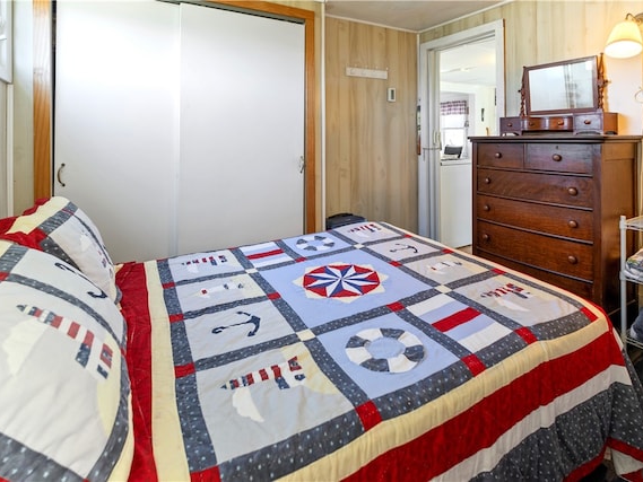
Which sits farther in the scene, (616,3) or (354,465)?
(616,3)

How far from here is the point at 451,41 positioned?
11.9 ft

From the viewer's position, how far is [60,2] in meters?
2.44

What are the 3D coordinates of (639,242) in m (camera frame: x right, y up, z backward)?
(1.91, -0.01, -2.51)

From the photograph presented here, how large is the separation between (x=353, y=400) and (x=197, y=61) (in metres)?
2.53

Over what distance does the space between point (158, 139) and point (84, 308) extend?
6.39 ft

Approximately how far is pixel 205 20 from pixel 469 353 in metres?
2.65

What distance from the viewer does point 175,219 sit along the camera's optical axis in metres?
2.84

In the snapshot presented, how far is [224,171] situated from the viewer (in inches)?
115

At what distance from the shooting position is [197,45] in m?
2.77

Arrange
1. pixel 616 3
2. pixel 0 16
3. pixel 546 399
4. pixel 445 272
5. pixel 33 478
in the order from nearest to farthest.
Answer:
pixel 33 478 < pixel 546 399 < pixel 445 272 < pixel 0 16 < pixel 616 3

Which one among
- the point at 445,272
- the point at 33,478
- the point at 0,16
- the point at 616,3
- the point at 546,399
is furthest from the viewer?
the point at 616,3

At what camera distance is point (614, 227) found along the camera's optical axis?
2.31m

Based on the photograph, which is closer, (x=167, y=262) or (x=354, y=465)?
(x=354, y=465)

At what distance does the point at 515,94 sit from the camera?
316 centimetres

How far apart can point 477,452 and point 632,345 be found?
1824mm

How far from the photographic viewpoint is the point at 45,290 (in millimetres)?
974

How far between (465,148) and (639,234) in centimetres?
353

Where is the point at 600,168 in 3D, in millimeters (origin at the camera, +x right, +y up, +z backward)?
(1467, 380, -2199)

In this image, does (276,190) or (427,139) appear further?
(427,139)

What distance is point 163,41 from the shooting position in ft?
8.85

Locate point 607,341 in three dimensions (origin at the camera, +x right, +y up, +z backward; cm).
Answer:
(89, -31, -130)

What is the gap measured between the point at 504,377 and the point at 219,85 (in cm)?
253
